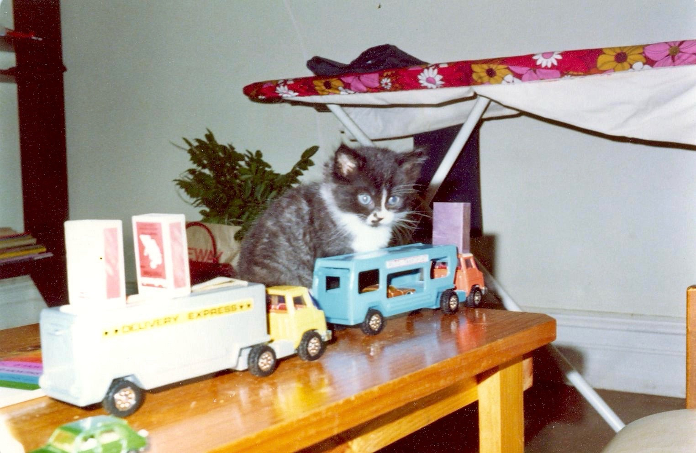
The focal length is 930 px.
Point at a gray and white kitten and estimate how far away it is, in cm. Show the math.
Location: (333, 216)
Edge pixels: (236, 273), (422, 160)
Span in pixels = √((422 - 236)² + (273 - 160)²) = 218 px
Real span ≈ 21.0 cm
Distance from the camera = focal length · real span / span in pixels = 930 · 21.0 / 218 = 89.6 cm
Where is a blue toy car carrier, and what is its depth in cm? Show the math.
Location: (386, 284)
Edge pixels: (313, 295), (454, 273)
Span in pixels = √((454 - 313)² + (295 - 273)²) = 143 px
Real span ≈ 12.8 cm
Distance from the camera = focal length · real span / span in pixels = 930 · 12.8 / 143 = 83.2 cm
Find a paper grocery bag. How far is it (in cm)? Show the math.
Location: (212, 250)
Edge pixels: (209, 279), (212, 223)
Span in pixels = √((212 - 209)² + (279 - 223)²) = 56 px
Real span ≈ 7.7 cm
Distance from the camera = focal length · real span / span in pixels = 930 · 7.7 / 56 = 127.9 cm
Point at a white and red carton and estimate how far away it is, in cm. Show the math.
Location: (95, 263)
Edge pixels: (92, 219), (98, 308)
Span in pixels = √((98 - 92)² + (308 - 219)²) = 89 px
Real span ≈ 6.2 cm
Distance from the camera = focal length · real span / span in pixels = 930 · 6.2 / 89 = 64.8 cm
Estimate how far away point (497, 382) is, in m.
0.813
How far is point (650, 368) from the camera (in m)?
1.276
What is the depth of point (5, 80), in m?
1.714
